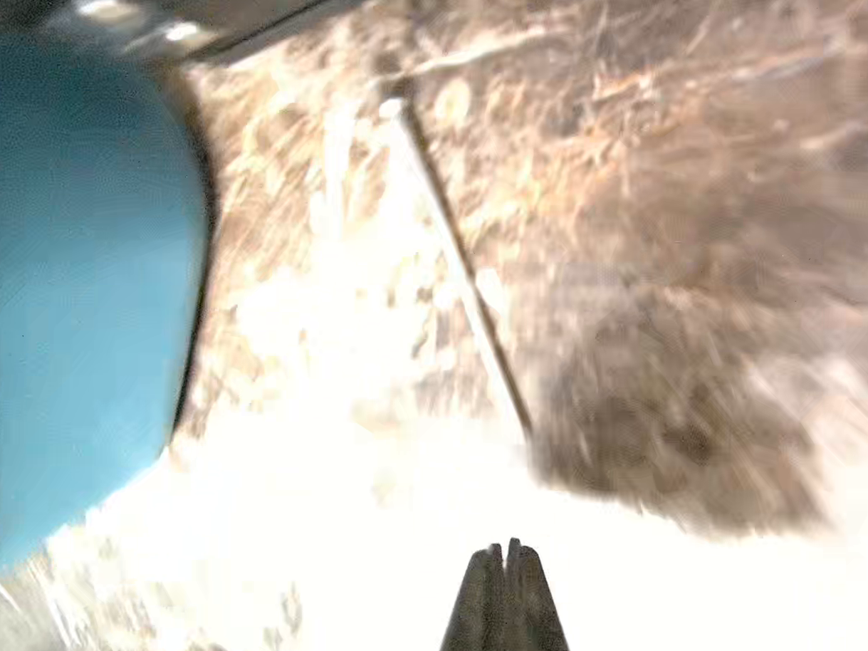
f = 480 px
### From the wrist camera view, how far is the storage box at (43, 266) from the fingertips?
107 mm.

